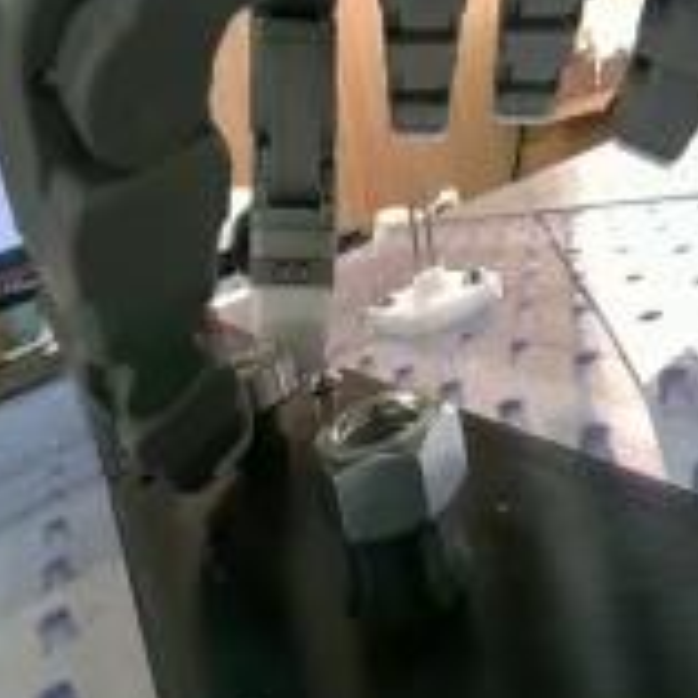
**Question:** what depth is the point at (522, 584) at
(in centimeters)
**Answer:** The point at (522, 584) sits about 7.7 cm away.

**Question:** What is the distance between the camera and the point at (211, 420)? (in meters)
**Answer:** The camera is 0.118 m from the point at (211, 420).

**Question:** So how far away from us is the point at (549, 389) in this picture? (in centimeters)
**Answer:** Around 13.9 cm.

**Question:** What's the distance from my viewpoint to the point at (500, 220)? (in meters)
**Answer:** About 0.374 m.

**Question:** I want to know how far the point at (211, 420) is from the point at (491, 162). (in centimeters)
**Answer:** Roughly 329.7 cm.

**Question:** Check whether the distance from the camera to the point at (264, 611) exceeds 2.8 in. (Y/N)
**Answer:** Y

